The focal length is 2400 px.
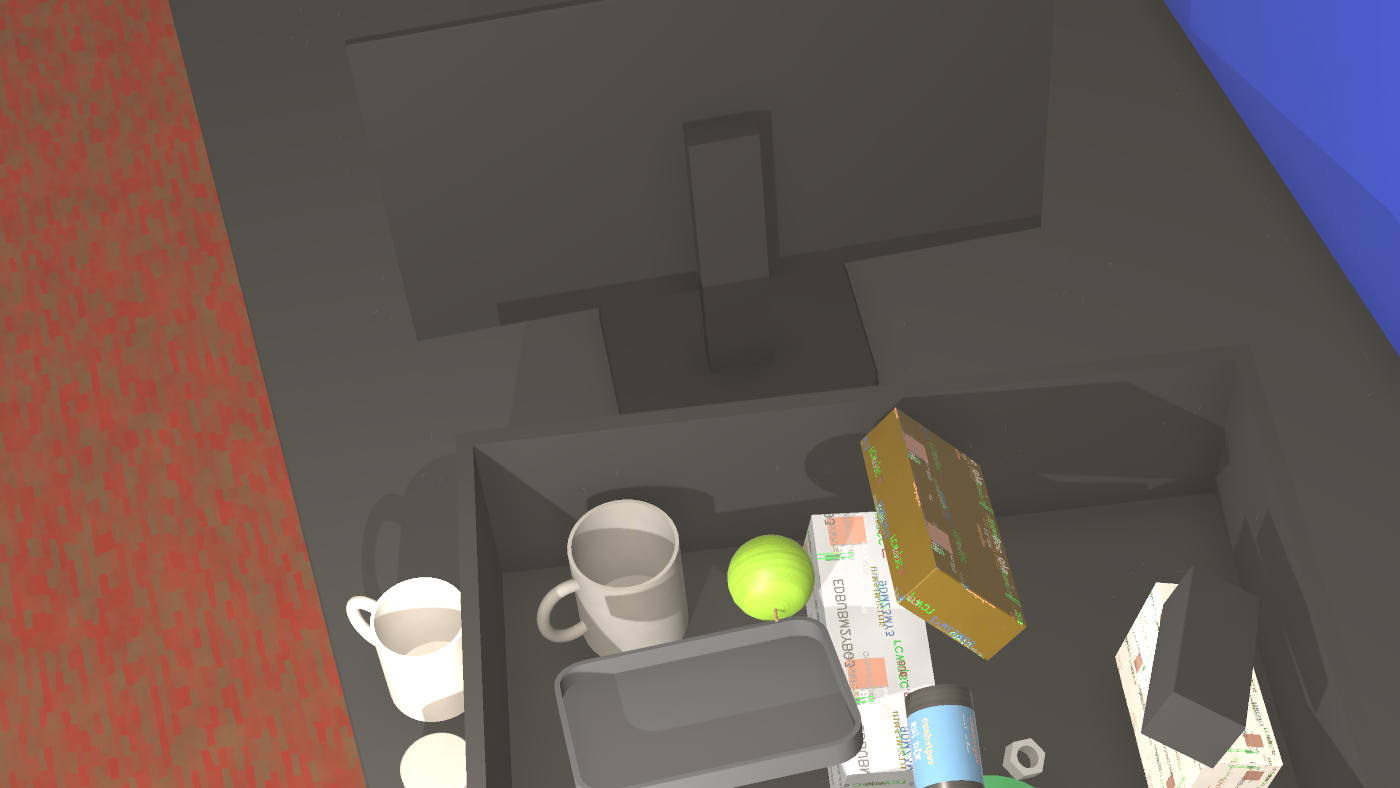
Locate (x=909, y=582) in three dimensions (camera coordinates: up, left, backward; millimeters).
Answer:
(-129, -144, -1650)

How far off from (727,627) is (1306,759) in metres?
0.448

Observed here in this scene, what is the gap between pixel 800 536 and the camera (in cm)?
192.1

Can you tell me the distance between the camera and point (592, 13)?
5.708ft

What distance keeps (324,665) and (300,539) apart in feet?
0.621

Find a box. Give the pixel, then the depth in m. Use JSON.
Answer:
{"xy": [1202, 667], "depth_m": 1.617}

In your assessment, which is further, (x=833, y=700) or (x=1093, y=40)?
(x=1093, y=40)

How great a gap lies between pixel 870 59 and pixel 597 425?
1.137 ft

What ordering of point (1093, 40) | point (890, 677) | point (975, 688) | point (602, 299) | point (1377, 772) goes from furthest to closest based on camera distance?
point (1093, 40), point (602, 299), point (975, 688), point (890, 677), point (1377, 772)

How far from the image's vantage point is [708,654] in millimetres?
1719

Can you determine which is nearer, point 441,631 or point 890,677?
point 890,677

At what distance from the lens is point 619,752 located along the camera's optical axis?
1.642 m

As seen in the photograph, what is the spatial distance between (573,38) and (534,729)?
521mm

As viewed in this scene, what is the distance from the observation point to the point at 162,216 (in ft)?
10.779

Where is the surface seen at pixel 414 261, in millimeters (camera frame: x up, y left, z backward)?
(105, 226, -1901)

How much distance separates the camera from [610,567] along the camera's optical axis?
6.208 ft

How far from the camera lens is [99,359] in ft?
10.262

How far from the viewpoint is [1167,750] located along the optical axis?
5.580ft
